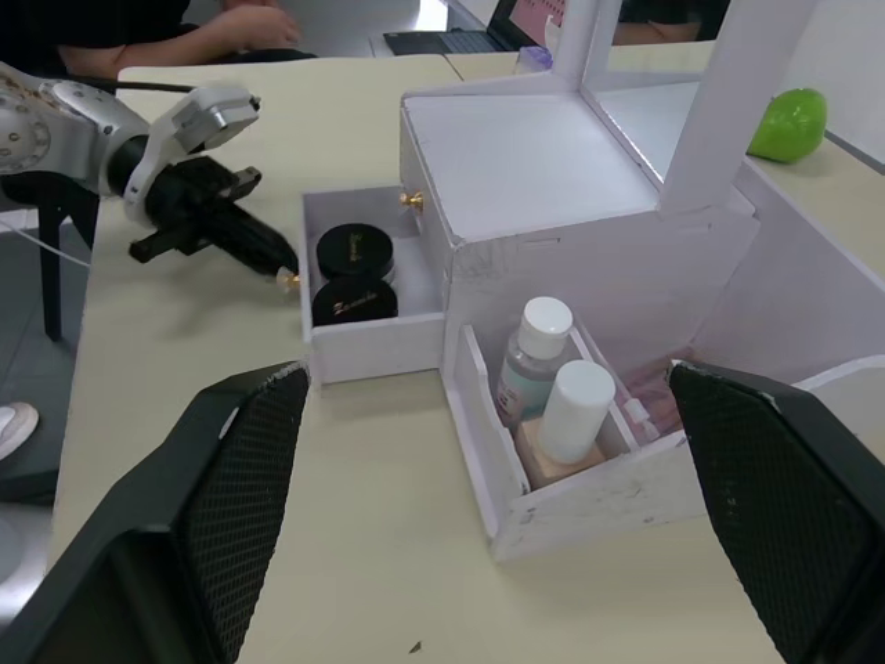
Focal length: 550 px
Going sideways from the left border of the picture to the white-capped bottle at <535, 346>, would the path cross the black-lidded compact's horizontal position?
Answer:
Yes.
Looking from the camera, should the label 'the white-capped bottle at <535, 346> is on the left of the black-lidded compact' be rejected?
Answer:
Yes.
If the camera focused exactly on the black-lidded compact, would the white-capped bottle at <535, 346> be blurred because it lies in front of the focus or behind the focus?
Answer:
In front of the focus.
